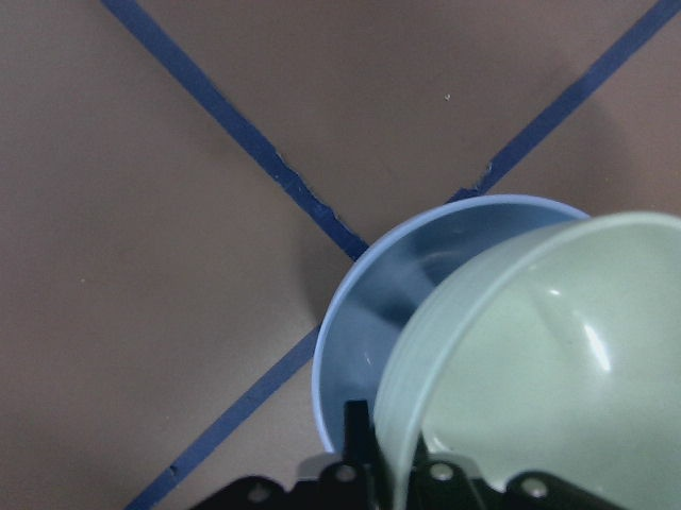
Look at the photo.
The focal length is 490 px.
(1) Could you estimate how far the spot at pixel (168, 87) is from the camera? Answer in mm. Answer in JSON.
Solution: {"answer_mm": 203}
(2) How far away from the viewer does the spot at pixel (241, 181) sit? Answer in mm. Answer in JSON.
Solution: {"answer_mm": 215}
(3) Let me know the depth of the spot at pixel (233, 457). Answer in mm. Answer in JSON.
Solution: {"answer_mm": 247}
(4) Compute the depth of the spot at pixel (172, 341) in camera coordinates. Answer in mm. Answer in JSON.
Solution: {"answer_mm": 229}
